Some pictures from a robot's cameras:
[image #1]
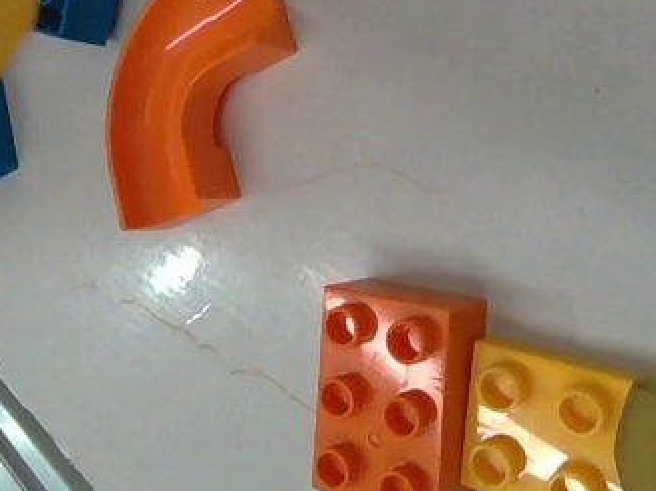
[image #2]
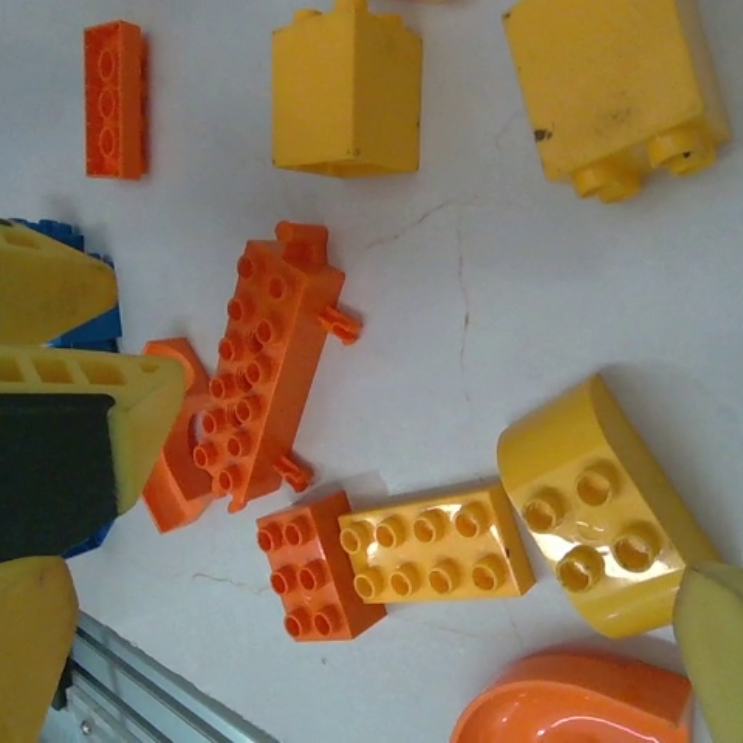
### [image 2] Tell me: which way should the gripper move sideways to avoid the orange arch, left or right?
left

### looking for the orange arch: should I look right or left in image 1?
left

